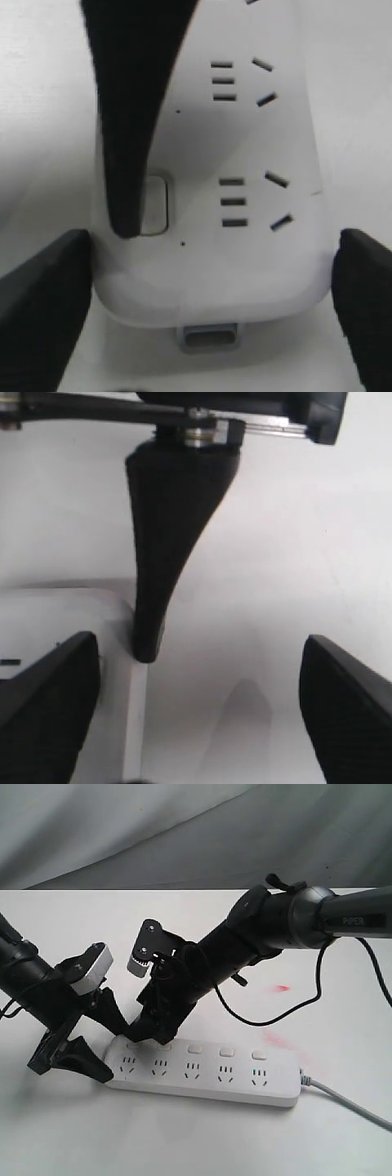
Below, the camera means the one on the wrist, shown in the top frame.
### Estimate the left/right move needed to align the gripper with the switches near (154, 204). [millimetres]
Left 18 millimetres.

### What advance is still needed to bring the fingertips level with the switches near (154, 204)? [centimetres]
1.1 centimetres.

